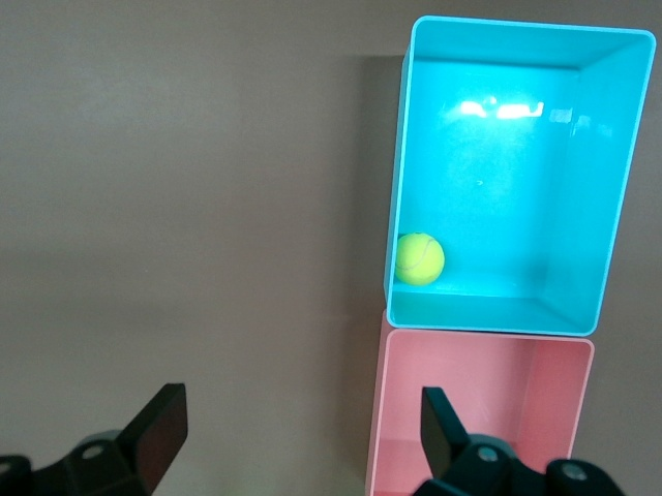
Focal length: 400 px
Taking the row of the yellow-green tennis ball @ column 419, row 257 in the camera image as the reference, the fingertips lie below it.
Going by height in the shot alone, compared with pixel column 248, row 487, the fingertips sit higher.
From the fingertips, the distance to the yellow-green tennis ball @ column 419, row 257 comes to 33.2 cm.
